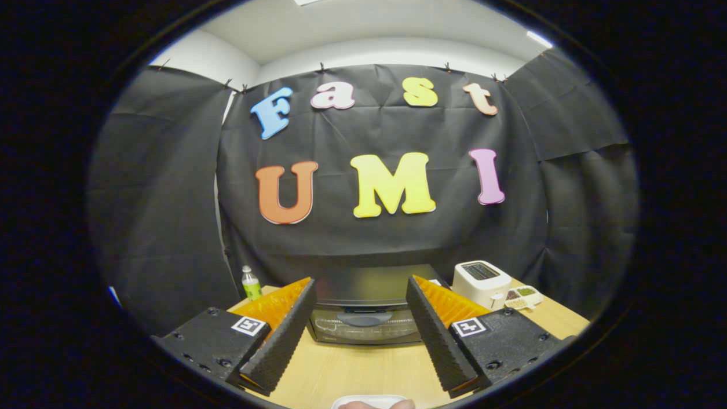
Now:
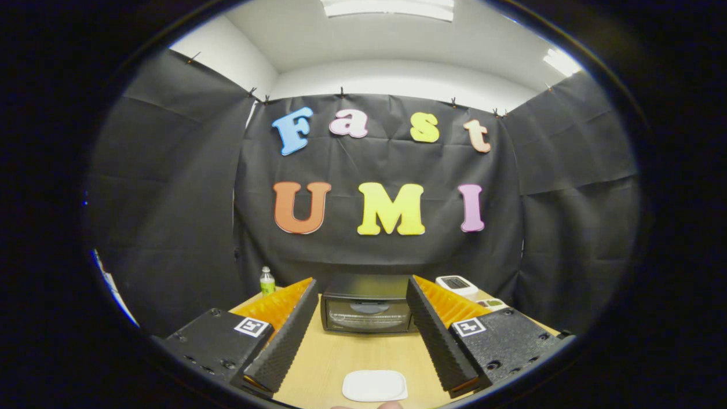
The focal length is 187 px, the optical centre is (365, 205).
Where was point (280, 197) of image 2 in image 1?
[263, 185]
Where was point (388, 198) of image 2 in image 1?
[388, 172]
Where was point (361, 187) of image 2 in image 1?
[353, 161]
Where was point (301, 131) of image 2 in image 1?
[281, 112]
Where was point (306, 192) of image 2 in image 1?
[290, 174]
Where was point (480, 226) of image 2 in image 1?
[500, 197]
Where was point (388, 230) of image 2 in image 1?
[391, 209]
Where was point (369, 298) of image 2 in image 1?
[364, 304]
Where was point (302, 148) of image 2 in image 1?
[283, 129]
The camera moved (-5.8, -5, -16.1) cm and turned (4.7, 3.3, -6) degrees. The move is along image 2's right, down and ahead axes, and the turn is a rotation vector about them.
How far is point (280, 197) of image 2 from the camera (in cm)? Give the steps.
Match in image 1: (263, 185)
Lens distortion: too large to triangulate
Estimated depth ≈ 90.9 cm
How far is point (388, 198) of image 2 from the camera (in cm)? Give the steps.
Match in image 1: (388, 172)
Lens distortion: small
With the camera's turn undone = (388, 172) rotated by (-4.7, -3.3, 6) degrees = (379, 190)
Parallax in x = 379 − 388 = -9 px, too small to triangulate
Estimated depth ≈ 95.8 cm
